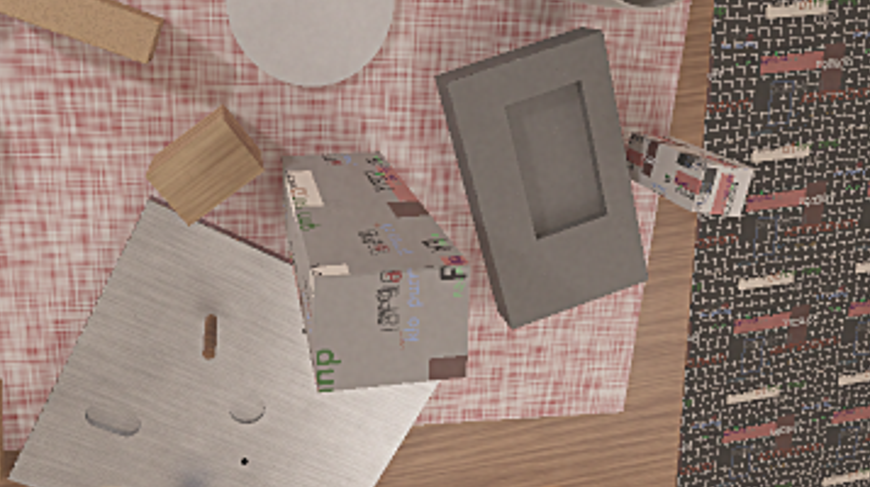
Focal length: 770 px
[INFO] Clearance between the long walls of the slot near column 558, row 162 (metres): 0.047
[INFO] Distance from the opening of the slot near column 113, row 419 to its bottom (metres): 0.005
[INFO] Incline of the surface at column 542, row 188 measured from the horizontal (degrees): 0
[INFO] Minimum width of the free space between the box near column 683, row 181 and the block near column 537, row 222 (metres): 0.007
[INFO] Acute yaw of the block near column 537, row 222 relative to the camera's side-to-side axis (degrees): 75
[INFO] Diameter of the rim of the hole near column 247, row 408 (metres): 0.022
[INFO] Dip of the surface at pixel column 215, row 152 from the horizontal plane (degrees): 0
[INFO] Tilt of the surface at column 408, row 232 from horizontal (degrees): 90
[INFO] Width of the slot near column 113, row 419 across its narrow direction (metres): 0.018
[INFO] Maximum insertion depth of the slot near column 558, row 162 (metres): 0.008
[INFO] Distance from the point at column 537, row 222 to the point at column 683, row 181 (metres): 0.088
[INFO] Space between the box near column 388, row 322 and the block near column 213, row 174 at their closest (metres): 0.012
